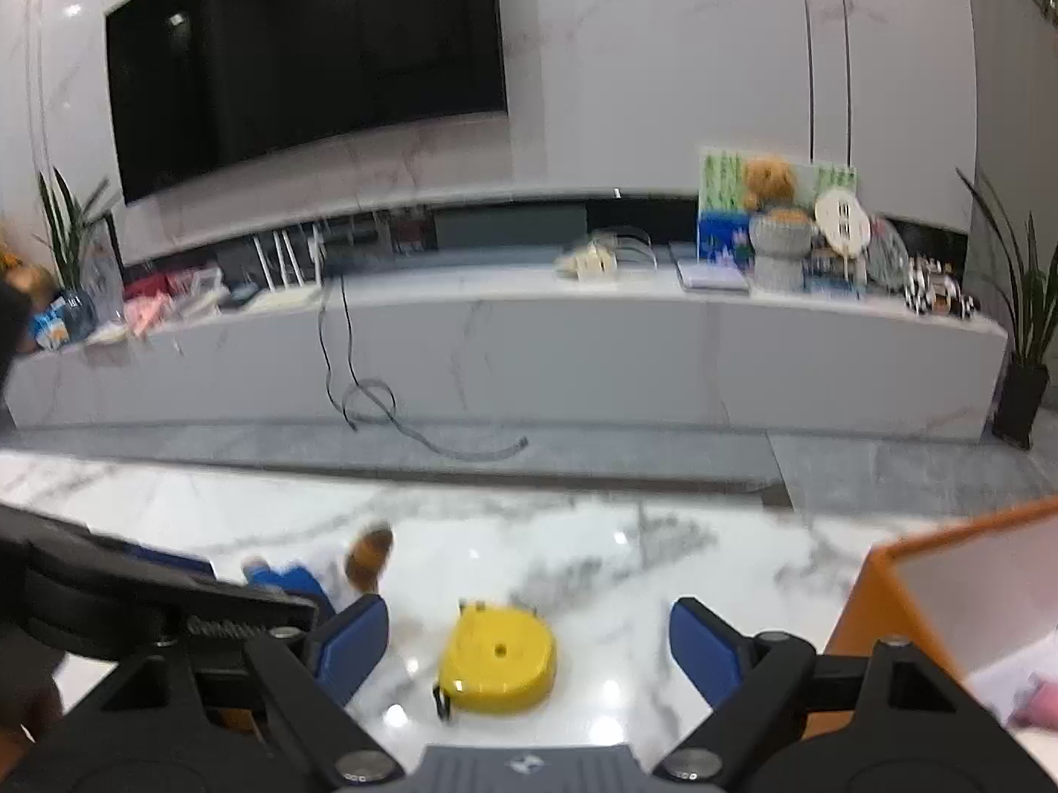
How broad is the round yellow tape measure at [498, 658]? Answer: 5.3 cm
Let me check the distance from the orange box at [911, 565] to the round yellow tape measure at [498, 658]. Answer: 17.4 cm
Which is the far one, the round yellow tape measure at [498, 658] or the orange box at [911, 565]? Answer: The round yellow tape measure
